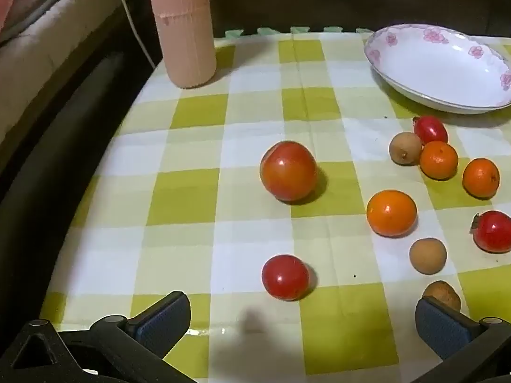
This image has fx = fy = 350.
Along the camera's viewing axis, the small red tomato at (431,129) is 29.1 centimeters out.
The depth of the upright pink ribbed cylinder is 27.2 centimeters.
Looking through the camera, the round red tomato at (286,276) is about 20.2 centimeters away.
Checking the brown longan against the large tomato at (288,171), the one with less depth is the large tomato.
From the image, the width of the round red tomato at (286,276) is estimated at 3.2 centimeters.
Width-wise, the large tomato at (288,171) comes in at 4.0 centimeters.
